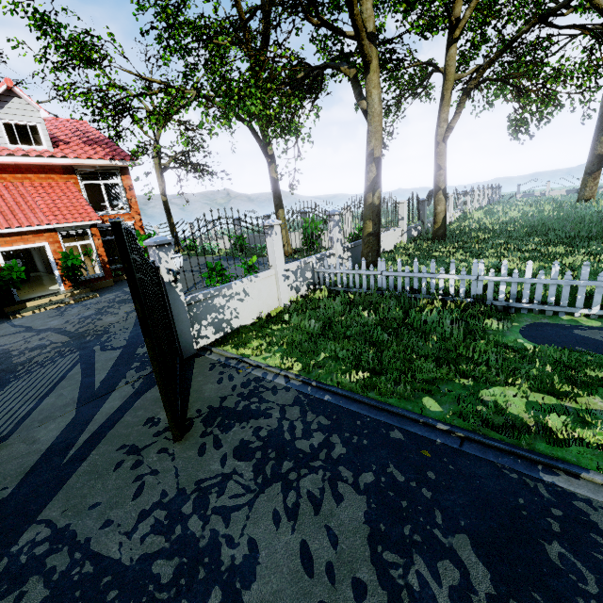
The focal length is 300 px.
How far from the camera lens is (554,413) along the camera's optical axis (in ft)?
12.7

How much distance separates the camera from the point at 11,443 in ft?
14.7

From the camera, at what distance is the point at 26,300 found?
1286 cm

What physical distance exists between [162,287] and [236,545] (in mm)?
4739

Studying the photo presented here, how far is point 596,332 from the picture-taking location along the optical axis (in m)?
5.59

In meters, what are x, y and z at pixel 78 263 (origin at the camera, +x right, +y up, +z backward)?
(-9.75, 1.67, -13.20)

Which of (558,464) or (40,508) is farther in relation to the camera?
(40,508)

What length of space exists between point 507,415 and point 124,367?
6953 millimetres

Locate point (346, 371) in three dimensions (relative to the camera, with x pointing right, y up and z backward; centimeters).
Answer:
(81, -127, -545)

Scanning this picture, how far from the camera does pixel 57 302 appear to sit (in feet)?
41.4

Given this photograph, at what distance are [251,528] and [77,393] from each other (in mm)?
4653

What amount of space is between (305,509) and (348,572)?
664mm

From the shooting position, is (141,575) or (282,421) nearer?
(141,575)

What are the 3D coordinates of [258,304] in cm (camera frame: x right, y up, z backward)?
(-119, -9, -838)

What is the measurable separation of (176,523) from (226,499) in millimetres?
505

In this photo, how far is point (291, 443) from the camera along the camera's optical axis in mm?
3893

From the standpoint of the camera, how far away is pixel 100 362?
688cm

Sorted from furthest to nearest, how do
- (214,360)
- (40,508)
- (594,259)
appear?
(594,259) > (214,360) > (40,508)

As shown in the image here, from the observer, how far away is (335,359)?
570cm

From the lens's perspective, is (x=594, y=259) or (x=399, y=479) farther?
(x=594, y=259)

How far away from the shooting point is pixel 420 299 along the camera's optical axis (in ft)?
27.0

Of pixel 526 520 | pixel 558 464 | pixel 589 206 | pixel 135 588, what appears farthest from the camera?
pixel 589 206

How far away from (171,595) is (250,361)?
383 centimetres
